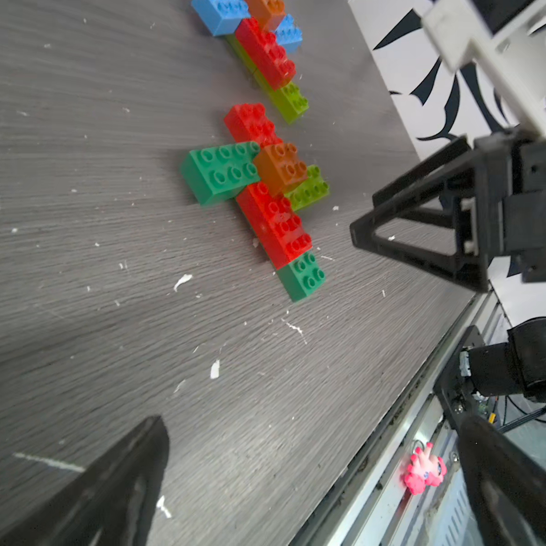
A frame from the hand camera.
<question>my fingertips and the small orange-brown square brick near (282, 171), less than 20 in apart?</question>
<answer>Yes</answer>
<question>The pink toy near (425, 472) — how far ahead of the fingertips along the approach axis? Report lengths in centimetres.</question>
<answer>Approximately 11.5 cm</answer>
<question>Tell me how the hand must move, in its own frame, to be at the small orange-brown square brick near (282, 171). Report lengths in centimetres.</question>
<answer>Left by 2.0 cm, then up by 3.8 cm, then forward by 18.7 cm</answer>
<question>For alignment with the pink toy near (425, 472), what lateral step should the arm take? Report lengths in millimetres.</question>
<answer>Right by 114 mm</answer>
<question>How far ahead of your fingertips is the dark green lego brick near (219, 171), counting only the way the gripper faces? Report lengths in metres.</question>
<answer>Approximately 0.169 m</answer>
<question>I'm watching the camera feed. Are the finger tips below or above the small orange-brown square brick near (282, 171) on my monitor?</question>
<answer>Below</answer>
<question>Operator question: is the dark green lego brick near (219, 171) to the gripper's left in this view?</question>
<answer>Yes</answer>
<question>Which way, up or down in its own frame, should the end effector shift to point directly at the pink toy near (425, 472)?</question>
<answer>Down</answer>
